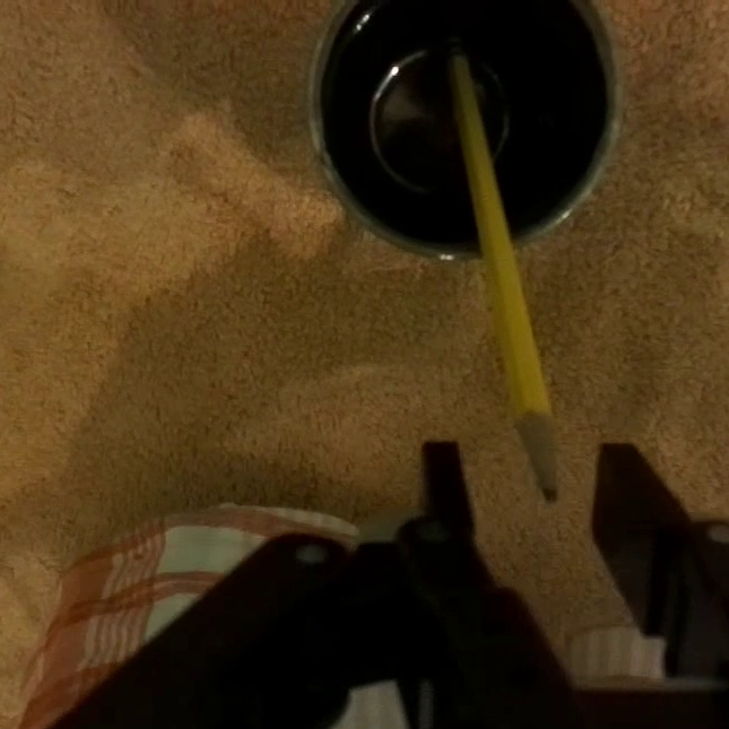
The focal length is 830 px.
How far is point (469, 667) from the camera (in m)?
0.09
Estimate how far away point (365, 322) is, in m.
0.30
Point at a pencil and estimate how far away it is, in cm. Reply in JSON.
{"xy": [496, 246], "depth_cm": 19.1}
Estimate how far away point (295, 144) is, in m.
0.28
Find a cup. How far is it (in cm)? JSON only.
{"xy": [531, 41], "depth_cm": 22.4}
